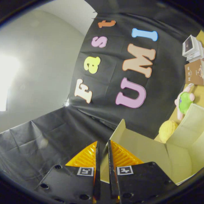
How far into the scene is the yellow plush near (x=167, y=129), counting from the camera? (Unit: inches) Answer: ~18 inches.
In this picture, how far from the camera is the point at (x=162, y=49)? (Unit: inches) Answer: ~25 inches.
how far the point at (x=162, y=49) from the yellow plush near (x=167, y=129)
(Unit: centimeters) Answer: ~87 centimeters.
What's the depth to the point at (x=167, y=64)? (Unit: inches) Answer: ~27 inches.
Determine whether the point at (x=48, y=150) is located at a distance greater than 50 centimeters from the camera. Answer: Yes.
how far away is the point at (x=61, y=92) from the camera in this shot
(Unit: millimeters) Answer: ~1420 millimeters.
